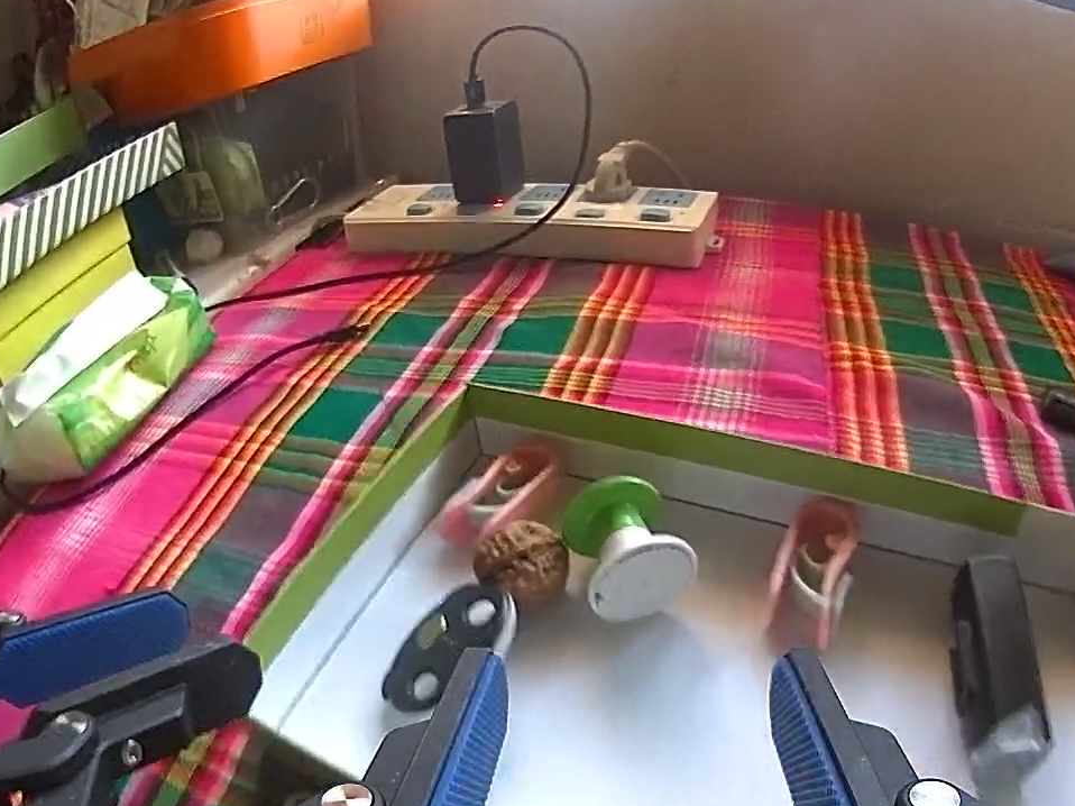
distance camera to the brown walnut - 20 cm.
the green-and-white spool distance from viewpoint - 20 cm.
camera depth of the black rectangular block - 16 cm.
